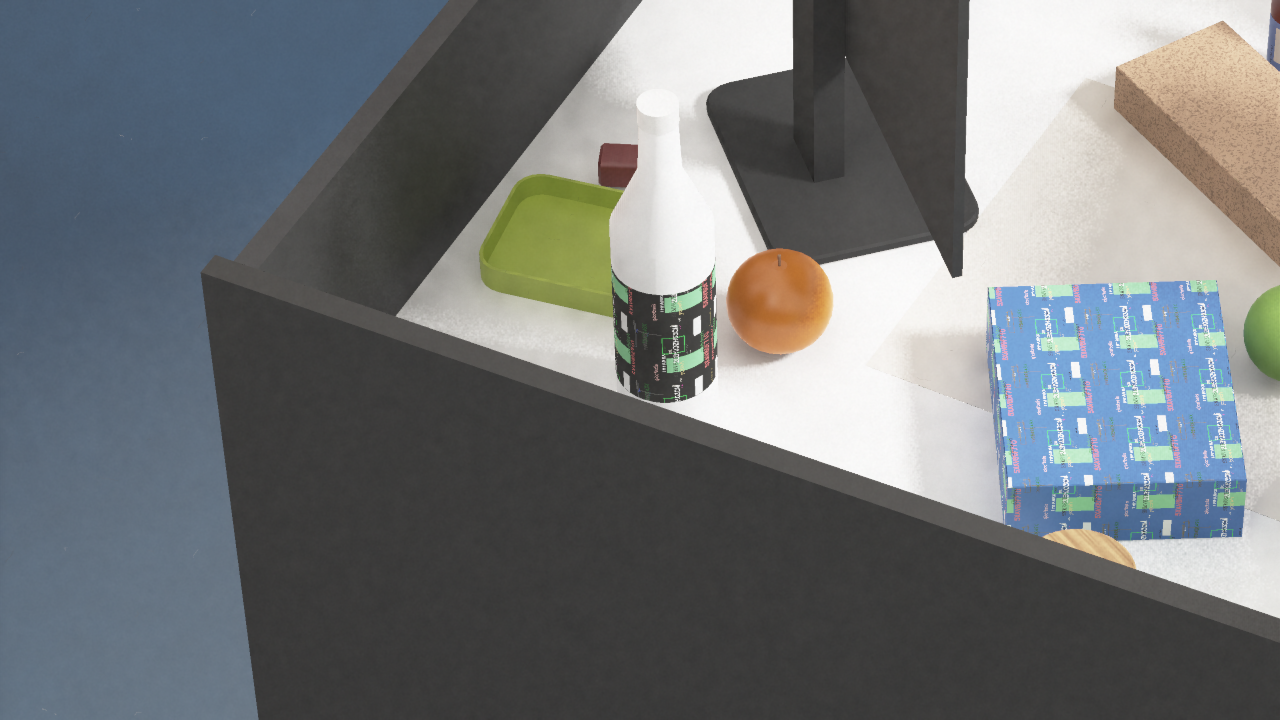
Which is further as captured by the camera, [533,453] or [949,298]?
[949,298]

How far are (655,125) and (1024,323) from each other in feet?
1.168

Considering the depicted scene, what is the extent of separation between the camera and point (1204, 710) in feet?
10.211

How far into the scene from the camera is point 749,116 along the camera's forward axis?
3.736 metres

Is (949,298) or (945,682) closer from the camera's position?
(945,682)

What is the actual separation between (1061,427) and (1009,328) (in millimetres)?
109

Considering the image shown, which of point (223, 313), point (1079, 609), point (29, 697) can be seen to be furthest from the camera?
point (29, 697)

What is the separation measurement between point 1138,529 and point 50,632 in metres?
1.465

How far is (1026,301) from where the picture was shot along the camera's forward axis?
350.2 cm

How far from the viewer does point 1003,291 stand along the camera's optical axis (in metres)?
3.511

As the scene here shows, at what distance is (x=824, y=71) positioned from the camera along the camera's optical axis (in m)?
3.601

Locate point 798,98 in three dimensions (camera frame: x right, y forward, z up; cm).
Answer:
(12.4, 366.9, 20.4)

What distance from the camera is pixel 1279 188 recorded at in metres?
3.606

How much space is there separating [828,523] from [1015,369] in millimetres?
335

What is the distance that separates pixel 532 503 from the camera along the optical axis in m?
3.308

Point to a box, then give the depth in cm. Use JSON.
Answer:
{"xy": [1115, 410], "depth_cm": 341.7}

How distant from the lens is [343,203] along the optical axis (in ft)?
11.315

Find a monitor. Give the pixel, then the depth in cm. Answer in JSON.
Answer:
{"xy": [835, 142], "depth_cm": 365.5}

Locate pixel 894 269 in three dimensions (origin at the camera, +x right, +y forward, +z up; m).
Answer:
(0.196, 3.620, 0.070)
